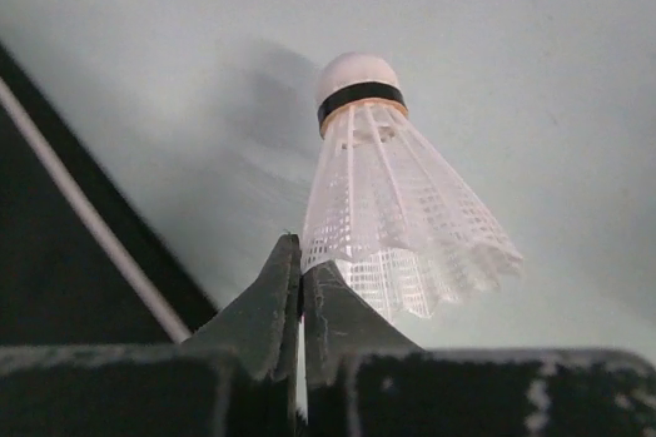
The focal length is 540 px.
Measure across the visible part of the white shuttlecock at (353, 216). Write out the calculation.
Real size ≈ 4.4 cm
Opposite edges: (302, 252), (440, 156)
Size in the image = √((440 - 302)² + (252 - 156)²) = 168 px
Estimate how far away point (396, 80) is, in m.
0.157
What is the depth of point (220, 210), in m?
0.197
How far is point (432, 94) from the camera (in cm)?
20.4
